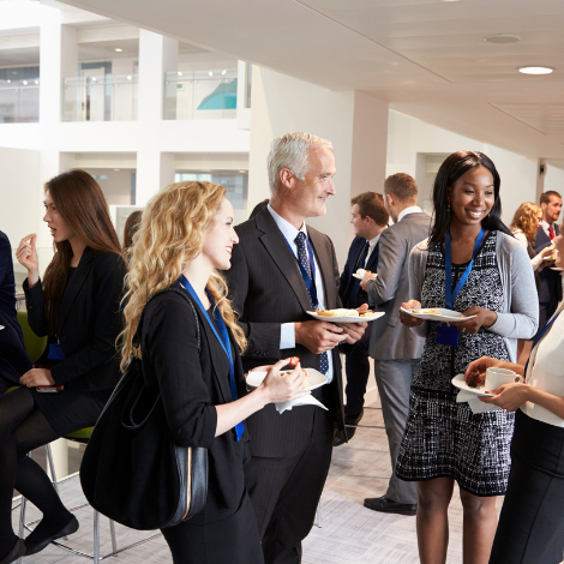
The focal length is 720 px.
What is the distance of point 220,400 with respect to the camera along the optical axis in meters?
1.67

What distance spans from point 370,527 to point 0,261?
2.12m

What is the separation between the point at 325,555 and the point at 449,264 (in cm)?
153

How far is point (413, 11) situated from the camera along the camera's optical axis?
3294 millimetres

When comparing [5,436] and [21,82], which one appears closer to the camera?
[5,436]

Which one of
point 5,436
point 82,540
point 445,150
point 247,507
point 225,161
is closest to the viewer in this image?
point 247,507

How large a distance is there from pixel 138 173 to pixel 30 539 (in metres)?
15.6

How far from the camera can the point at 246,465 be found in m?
1.99

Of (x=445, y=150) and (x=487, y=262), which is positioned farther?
(x=445, y=150)

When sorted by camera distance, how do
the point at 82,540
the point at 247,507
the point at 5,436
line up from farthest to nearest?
the point at 82,540 > the point at 5,436 > the point at 247,507

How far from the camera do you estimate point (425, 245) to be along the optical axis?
105 inches

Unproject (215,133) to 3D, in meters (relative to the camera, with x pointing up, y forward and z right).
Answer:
(3.33, 16.26, -1.49)

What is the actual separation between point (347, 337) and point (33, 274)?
1.40 m

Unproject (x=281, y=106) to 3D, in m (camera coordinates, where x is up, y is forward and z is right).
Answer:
(1.43, 5.88, 0.00)

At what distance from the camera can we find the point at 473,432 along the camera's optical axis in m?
2.31

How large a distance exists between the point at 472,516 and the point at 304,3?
7.46ft

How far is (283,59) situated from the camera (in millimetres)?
4551

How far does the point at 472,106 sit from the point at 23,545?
17.5 feet

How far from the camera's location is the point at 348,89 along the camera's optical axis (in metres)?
5.59

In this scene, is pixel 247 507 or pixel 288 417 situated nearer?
pixel 247 507

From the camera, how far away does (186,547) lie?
164cm

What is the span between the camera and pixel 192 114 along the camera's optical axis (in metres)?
16.7

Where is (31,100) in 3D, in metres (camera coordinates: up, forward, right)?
(4.65, 18.61, -6.39)
